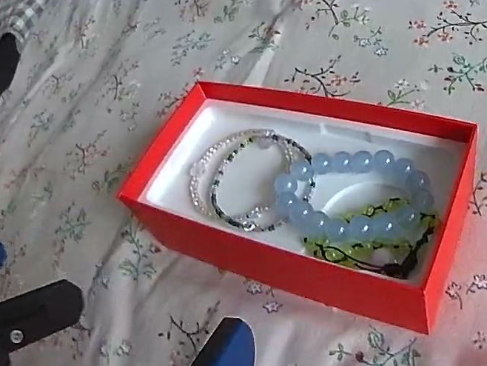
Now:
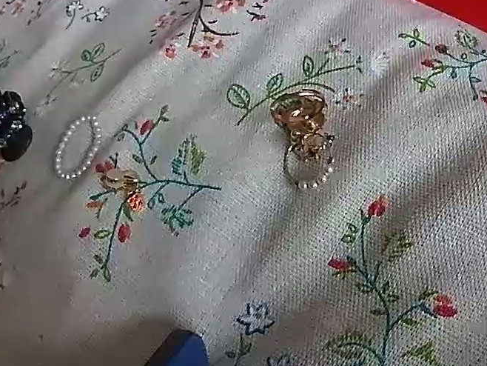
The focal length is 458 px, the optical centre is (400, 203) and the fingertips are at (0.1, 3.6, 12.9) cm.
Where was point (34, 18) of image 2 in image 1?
[77, 355]
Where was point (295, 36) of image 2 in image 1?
out of view
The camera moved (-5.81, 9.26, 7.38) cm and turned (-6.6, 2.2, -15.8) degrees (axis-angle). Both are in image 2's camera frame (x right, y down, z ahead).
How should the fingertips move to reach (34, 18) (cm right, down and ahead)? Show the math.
Match in image 1: (77, 355)
Lens distortion: too large to triangulate
Depth by eye ≈ 14.5 cm
Right of the camera ≈ -16.7 cm
Down from the camera ≈ -8.4 cm
From the fingertips = (right, down, depth) - fingertips = (-16.7, -8.4, 14.5) - (0.1, 3.6, 12.9) = (-16.8, -12.0, 1.6) cm
Between the fingers? no
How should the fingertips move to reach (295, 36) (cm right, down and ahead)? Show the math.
Match in image 1: out of view, so can't triangulate
Depth by eye ≈ 14.5 cm
Right of the camera ≈ -3.6 cm
Down from the camera ≈ -5.6 cm
From the fingertips = (right, down, depth) - fingertips = (-3.6, -5.6, 14.5) - (0.1, 3.6, 12.9) = (-3.7, -9.2, 1.6) cm
Between the fingers? no
